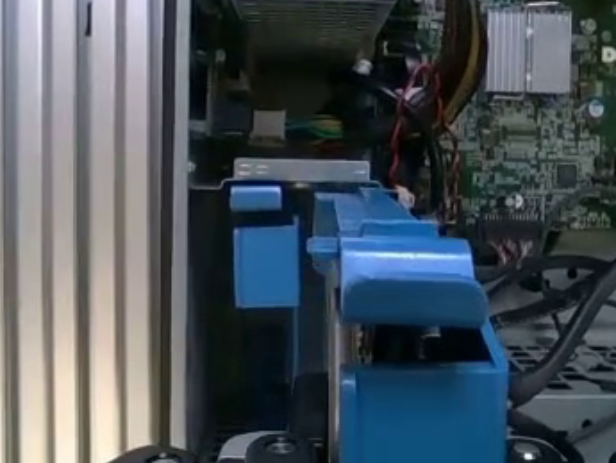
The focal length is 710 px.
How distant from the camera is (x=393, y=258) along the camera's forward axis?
9.9 cm

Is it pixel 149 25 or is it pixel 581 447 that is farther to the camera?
pixel 149 25

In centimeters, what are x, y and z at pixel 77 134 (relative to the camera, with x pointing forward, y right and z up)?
(37.5, -12.3, 5.1)

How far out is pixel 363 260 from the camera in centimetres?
9.8

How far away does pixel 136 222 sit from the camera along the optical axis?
0.381 m

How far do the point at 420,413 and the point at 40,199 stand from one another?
32.3 cm

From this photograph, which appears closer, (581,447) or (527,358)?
(581,447)

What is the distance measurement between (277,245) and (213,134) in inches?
1.80

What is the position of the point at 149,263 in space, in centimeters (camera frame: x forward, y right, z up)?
(38.2, -8.5, -1.7)

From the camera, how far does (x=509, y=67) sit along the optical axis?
1.176 feet

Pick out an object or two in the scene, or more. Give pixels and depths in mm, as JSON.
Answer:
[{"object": "blue carrier", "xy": [415, 433], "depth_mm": 98}]

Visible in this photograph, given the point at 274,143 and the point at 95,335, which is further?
the point at 95,335

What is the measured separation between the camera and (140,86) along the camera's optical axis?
1.231 ft

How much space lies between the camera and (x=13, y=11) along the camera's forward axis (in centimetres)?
36.7

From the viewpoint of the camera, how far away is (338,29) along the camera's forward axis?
260mm

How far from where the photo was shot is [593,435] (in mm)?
299

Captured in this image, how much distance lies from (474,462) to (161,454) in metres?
0.048

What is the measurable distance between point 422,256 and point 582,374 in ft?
0.853
